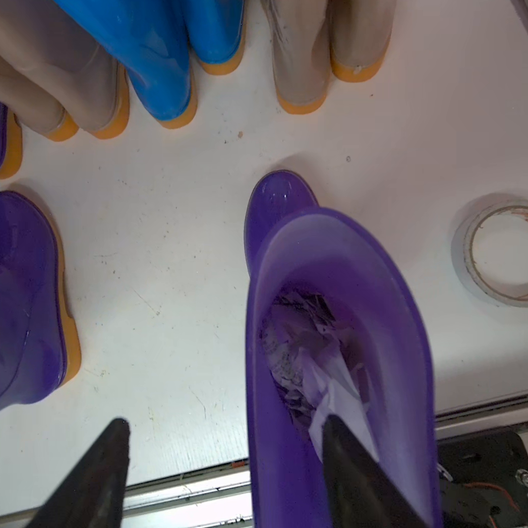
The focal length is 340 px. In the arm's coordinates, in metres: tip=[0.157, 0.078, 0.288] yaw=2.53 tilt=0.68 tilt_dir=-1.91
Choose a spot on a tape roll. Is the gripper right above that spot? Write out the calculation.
Tape roll: at (517, 252)
Where the gripper would land: (285, 343)
Offset right in the image: about 0.224 m
Offset up in the image: about 0.086 m
Image right, in the arm's axes = (cos(yaw), sin(yaw)) = (cos(2.53), sin(2.53)) = (-0.819, 0.574)
Image up, in the arm's axes = (-sin(yaw), cos(yaw)) = (-0.574, -0.819)
Move = offset right * image right + offset up * image up = 0.224 * (-0.819, 0.574) + 0.086 * (-0.574, -0.819) = (-0.233, 0.058) m
New position = tip + move = (0.157, 0.078) + (-0.233, 0.058) = (-0.076, 0.136) m
Length of the move = sqrt((-0.233)^2 + 0.058^2) = 0.240 m
Lined up (within 0.02 m)? 0.240 >= 0.02, so no
